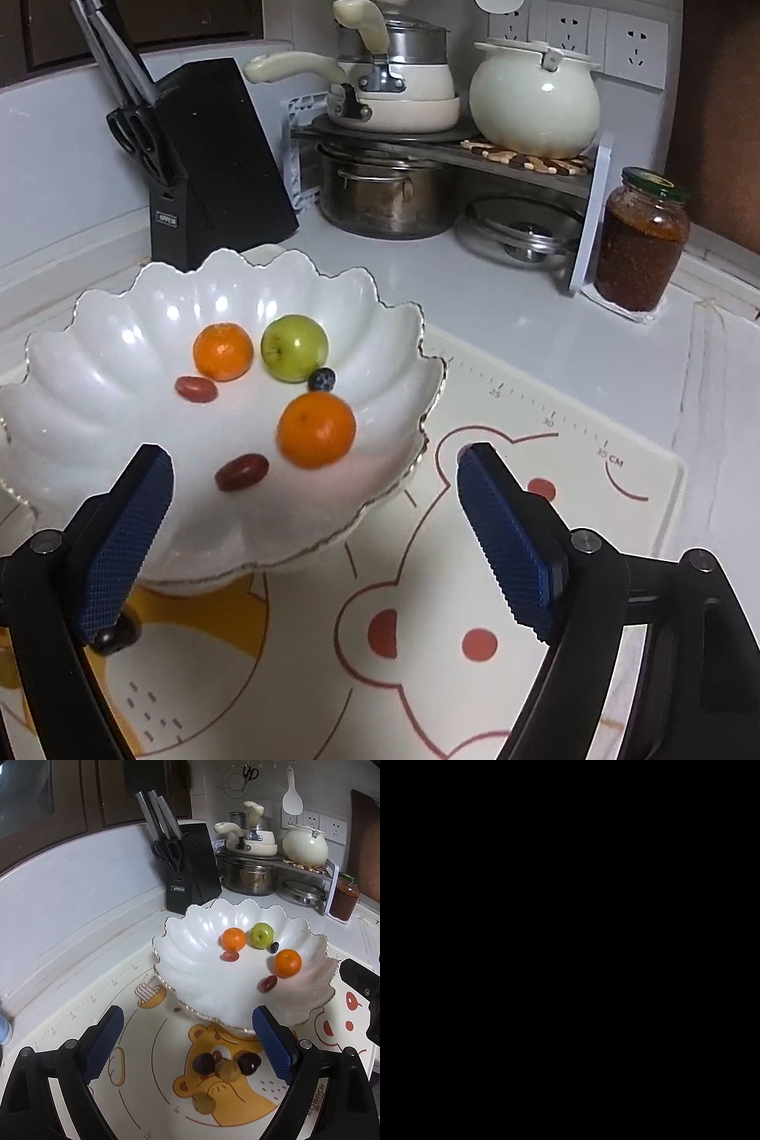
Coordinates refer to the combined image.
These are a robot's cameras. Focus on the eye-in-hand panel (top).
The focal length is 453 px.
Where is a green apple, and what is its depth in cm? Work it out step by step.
Pixel: (294, 347)
Opposite edges: (260, 349), (328, 349)
Span in the image = 328 - 260 = 68 px
Real span: about 4.9 cm
Depth = focal length * real span / span in the image = 453 * 4.9 / 68 = 32.6 cm
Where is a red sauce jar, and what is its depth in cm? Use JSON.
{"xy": [641, 237], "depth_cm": 36.3}
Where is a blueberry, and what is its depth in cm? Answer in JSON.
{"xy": [324, 380], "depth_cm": 31.3}
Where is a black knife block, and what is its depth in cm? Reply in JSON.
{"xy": [221, 176], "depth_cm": 44.4}
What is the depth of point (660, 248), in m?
0.355
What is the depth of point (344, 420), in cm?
25.3
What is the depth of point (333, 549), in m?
0.233
